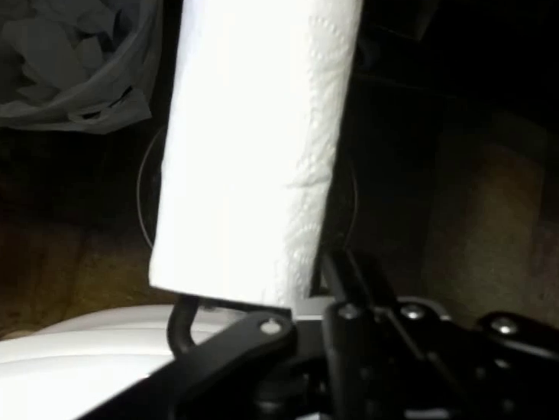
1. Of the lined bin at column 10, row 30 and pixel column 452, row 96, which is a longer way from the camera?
pixel column 452, row 96
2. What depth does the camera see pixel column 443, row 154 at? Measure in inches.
32.2 inches
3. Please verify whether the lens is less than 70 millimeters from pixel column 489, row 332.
no
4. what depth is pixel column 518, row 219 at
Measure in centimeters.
80.8 centimeters
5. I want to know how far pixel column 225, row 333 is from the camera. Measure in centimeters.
11.7 centimeters
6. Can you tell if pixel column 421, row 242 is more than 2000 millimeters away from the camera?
no
